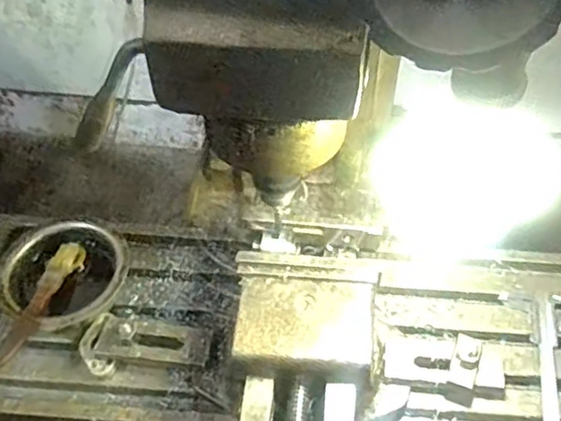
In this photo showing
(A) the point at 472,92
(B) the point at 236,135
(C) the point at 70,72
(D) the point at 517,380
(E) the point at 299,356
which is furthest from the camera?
(C) the point at 70,72

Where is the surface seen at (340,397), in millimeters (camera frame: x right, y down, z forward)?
(52, 160, 520)

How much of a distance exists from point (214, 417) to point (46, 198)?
153.2cm

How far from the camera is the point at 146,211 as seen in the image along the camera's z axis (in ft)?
6.550

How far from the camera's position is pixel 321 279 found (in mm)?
558

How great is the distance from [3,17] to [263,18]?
170.7 centimetres

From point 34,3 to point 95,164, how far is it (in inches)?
20.24

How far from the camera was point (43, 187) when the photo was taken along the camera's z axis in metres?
1.978

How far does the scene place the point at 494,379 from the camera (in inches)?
23.31

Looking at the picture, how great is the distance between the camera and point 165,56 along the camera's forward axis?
33.3cm

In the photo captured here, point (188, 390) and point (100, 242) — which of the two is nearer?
point (188, 390)

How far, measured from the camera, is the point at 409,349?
0.618 meters

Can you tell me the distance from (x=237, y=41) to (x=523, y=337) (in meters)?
0.488

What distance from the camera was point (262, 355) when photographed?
52.2 centimetres

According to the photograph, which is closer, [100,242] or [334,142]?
[334,142]

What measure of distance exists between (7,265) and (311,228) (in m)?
0.336

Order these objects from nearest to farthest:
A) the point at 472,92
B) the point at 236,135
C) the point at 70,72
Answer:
the point at 472,92, the point at 236,135, the point at 70,72

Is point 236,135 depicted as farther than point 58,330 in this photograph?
No

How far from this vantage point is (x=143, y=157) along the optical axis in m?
2.024

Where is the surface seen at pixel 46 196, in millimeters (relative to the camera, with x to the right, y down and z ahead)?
(-733, -45, 1964)

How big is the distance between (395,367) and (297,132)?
30.5cm

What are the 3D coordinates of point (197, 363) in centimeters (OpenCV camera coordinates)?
(-8.2, 15.0, 60.5)

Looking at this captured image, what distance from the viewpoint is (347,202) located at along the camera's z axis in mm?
616
